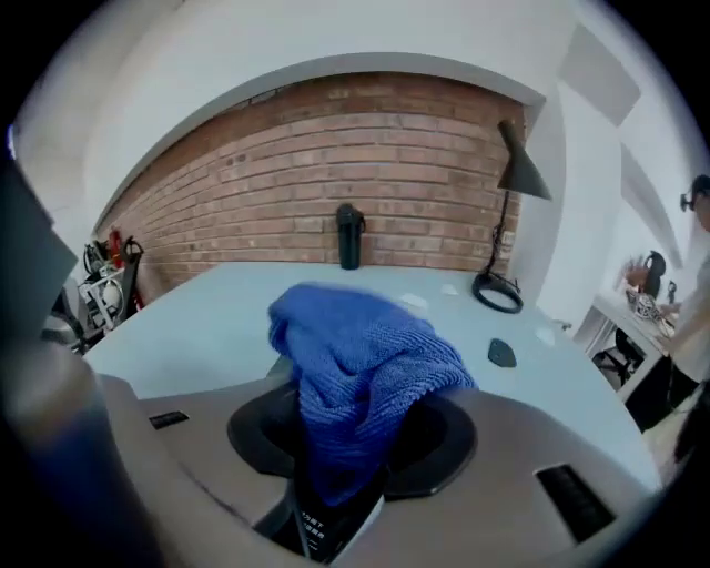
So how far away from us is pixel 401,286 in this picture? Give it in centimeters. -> approximately 46.2 cm
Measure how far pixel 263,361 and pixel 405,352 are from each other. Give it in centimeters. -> approximately 25.4 cm
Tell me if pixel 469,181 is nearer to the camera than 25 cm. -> no
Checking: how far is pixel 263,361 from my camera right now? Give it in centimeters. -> approximately 23.7 cm
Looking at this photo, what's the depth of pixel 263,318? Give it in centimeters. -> approximately 33.7 cm
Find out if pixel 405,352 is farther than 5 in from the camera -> no
